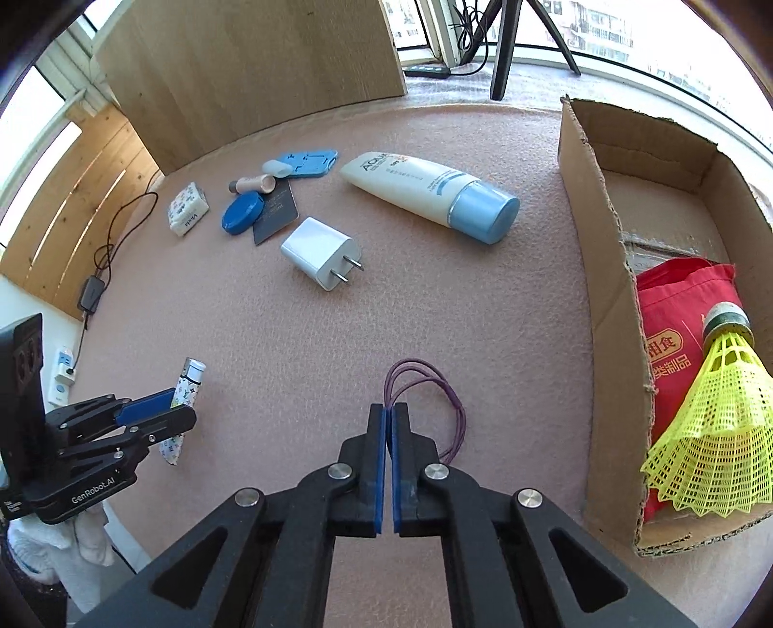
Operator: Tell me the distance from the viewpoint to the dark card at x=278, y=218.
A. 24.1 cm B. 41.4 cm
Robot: A
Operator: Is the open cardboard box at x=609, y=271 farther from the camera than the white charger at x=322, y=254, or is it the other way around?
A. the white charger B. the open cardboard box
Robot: A
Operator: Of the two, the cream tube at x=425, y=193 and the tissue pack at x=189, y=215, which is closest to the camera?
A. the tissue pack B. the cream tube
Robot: B
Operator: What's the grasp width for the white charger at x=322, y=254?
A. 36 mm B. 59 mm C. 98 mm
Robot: A
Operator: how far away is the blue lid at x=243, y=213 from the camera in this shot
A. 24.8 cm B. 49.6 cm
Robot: A
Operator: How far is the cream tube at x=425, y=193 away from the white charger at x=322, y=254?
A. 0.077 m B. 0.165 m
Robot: A
